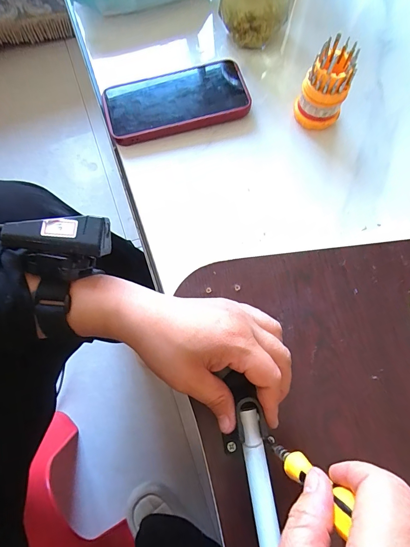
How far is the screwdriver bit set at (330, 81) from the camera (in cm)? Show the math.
Endpoints: (348, 37), (309, 129)
Actual size: about 10.6 cm
Apparent size = sqrt((348 - 309)^2 + (129 - 37)^2) = 100 px
Focal length: about 320 px
Distance from the camera = focal length * actual size / apparent size = 320 * 10.6 / 100 = 33.9 cm
